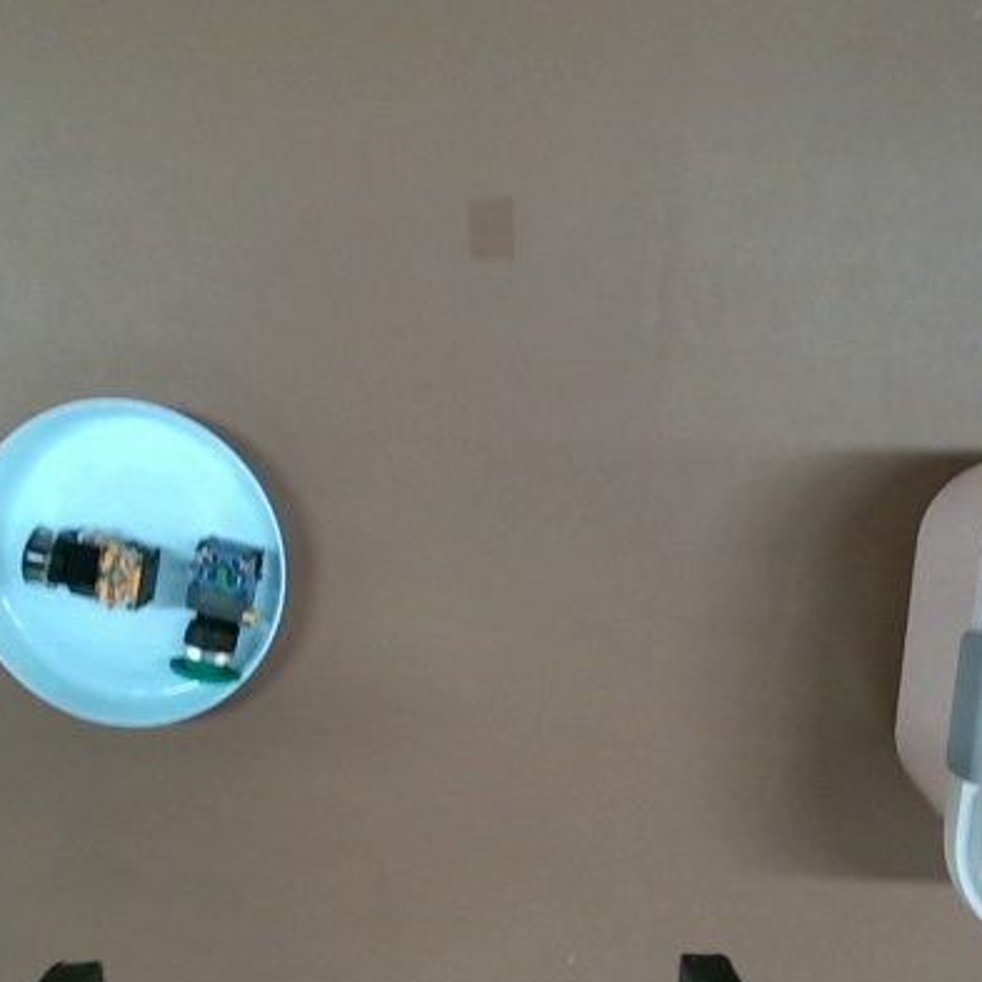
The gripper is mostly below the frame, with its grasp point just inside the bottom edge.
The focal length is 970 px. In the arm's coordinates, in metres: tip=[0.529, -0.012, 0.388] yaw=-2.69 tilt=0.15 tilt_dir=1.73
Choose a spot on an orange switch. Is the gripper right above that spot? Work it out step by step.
Orange switch: at (93, 570)
Going straight down, the gripper lands at: (471, 562)
Error right in the picture ≈ -0.206 m
Error up in the picture ≈ 0.004 m
Picture right, in the arm's axes = (cos(yaw), sin(yaw)) = (cos(-2.69), sin(-2.69)) = (-0.900, -0.436)
Picture up, in the arm's axes = (-sin(yaw), cos(yaw)) = (0.436, -0.900)
Move = error right × picture right + error up × picture up = -0.206 × (-0.900, -0.436) + 0.004 × (0.436, -0.900) = (0.187, 0.086) m
New position = tip + move = (0.529, -0.012) + (0.187, 0.086) = (0.716, 0.074) m
Length of the move = √(0.187² + 0.086²) = 0.206 m
Lined up (within 0.02 m)? 0.206 ≥ 0.02, so no
